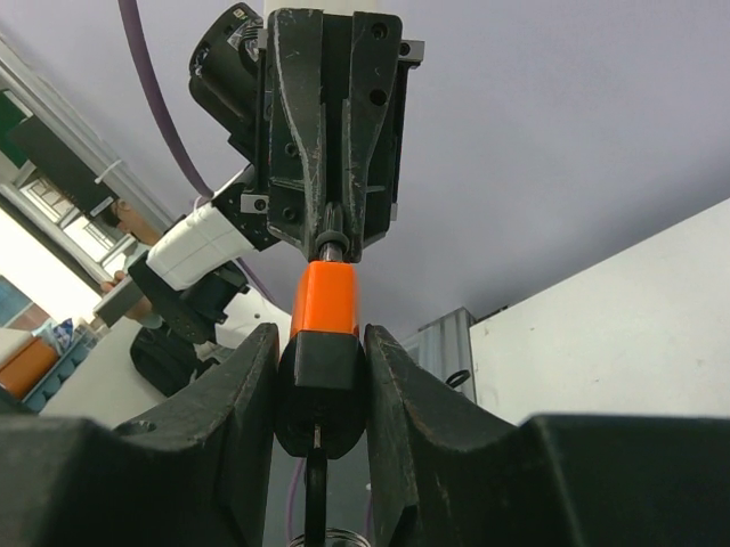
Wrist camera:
the point at (532, 25) depth (from camera): 60.4 cm
the point at (8, 59) depth (from camera): 65.4 cm
the point at (686, 413) depth (from camera): 47.6 cm
